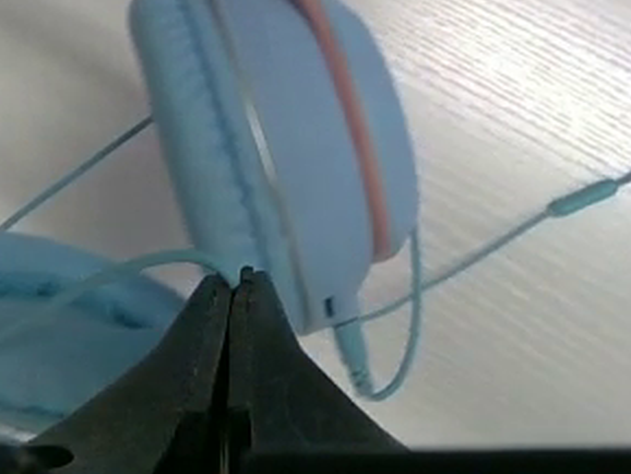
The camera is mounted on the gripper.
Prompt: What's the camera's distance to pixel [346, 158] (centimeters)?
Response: Approximately 19 centimeters.

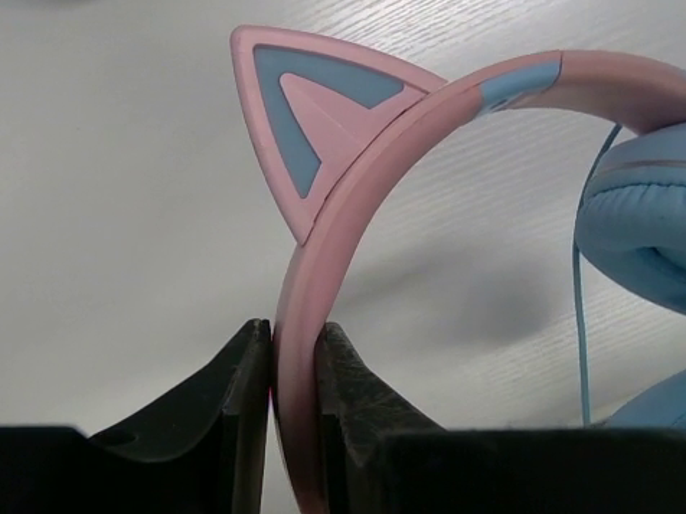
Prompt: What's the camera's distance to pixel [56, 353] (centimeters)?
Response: Approximately 32 centimeters.

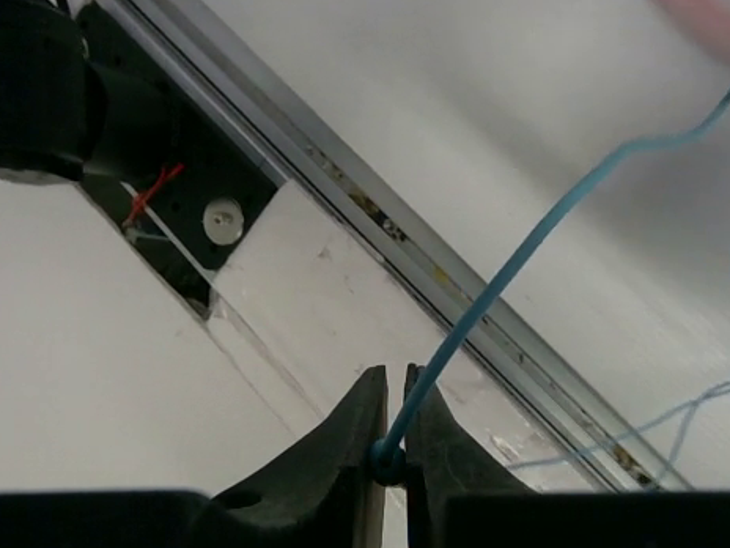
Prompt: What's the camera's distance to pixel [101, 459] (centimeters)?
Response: Approximately 46 centimeters.

